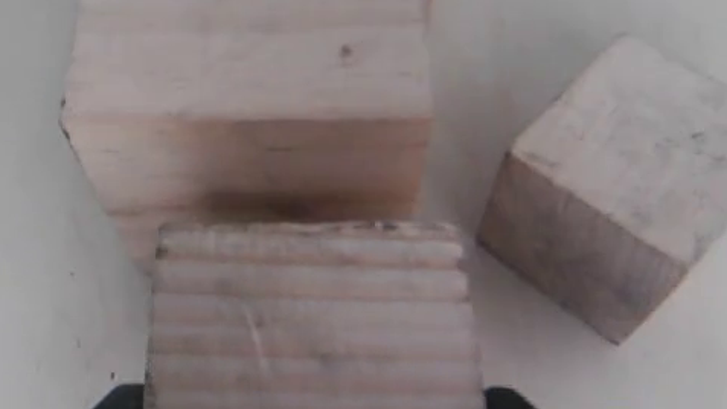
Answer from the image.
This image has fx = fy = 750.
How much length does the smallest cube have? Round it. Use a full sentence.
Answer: In the real world, the longest dimension of the smallest cube is about 2 inches.
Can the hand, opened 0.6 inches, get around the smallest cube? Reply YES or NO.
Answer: NO.
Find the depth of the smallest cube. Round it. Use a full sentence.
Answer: The smallest cube has a depth from the camera of 5 inches.
